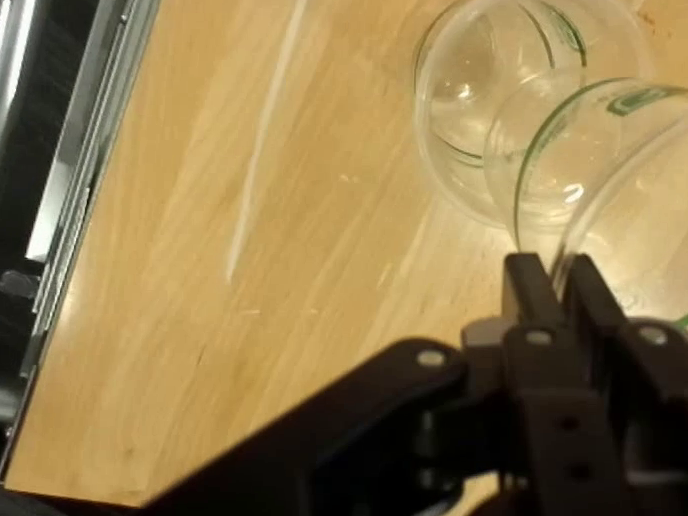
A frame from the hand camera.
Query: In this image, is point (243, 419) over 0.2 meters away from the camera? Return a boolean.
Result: True
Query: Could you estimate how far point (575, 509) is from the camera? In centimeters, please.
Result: It's about 8 centimeters away.
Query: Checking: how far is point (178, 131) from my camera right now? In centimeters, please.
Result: The camera is 36 centimeters from point (178, 131).
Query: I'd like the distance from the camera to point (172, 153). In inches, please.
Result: 14 inches.
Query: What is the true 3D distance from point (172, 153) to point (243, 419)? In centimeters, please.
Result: 17 centimeters or so.
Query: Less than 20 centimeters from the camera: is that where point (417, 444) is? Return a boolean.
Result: True
